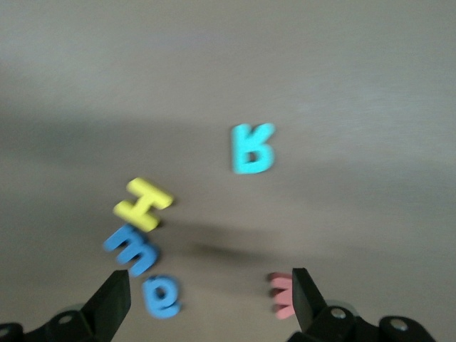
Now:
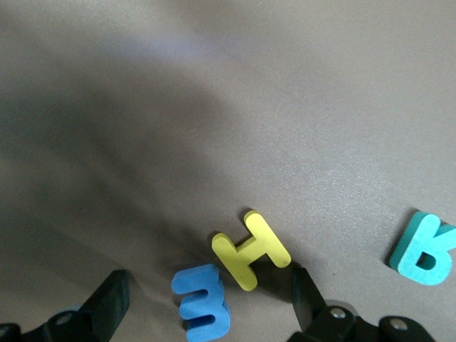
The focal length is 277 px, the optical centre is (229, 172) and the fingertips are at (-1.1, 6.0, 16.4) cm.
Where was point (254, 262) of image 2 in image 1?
[149, 209]
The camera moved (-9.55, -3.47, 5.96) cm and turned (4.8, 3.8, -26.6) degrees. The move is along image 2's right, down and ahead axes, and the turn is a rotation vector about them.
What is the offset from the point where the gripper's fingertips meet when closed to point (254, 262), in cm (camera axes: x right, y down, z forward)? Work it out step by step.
Match in image 1: (149, 209)
Lens distortion: small
With the camera's turn undone = (149, 209) rotated by (-4.8, -3.8, 26.6) degrees = (115, 188)
Parallax in x = 115 - 254 = -139 px
Pixels from centre = 115 - 229 = -114 px
Depth = (focal length * move right - pixels from centre * move ahead) / parallax = (277 * (-9.55) - (-114) * 5.96) / (-139) = (-2645.35 - (-679.44)) / (-139) = -1965.91 / (-139) = 14.1 cm
Right of the camera = (x - centre x) * depth / focal length = (254 - 229) * 14.1 / 277 = 1.3 cm
Down from the camera = (y - centre y) * depth / focal length = (262 - 172) * 14.1 / 277 = 4.6 cm
Offset = (right, down, depth) - fingertips = (1.3, 4.6, 14.1) - (-1.1, 6.0, 16.4) = (2.4, -1.4, -2.3) cm
Between the fingers? maybe
